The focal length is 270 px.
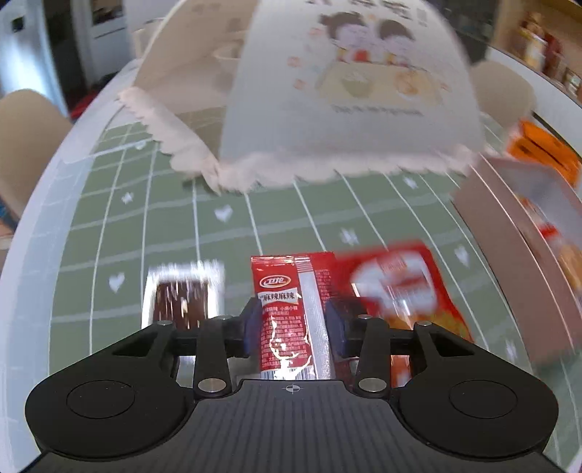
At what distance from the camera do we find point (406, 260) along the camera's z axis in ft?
0.624

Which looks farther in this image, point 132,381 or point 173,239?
point 173,239

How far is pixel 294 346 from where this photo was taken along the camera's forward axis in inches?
5.42

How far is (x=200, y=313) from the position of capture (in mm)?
171

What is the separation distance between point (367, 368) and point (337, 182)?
215 mm

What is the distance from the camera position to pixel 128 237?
20.7 centimetres

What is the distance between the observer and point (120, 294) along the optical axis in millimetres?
175

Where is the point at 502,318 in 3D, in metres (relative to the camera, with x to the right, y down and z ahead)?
(0.181, 0.068, 0.175)

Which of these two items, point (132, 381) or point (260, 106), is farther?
point (260, 106)

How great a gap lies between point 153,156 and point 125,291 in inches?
6.80

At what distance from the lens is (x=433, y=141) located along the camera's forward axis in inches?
11.44

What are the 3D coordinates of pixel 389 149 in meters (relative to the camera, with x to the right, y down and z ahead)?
(0.110, -0.103, 0.284)

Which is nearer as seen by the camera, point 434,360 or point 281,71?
point 434,360

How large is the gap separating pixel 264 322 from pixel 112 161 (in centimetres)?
28.5

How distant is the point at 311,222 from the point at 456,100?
271mm

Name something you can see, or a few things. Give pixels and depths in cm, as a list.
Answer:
- red spicy-strip packet (293, 309): 14.8 cm
- red chicken packet (400, 284): 17.4 cm
- dark brown snack packet (184, 298): 17.7 cm

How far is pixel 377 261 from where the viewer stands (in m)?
0.184

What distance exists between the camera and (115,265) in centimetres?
18.9
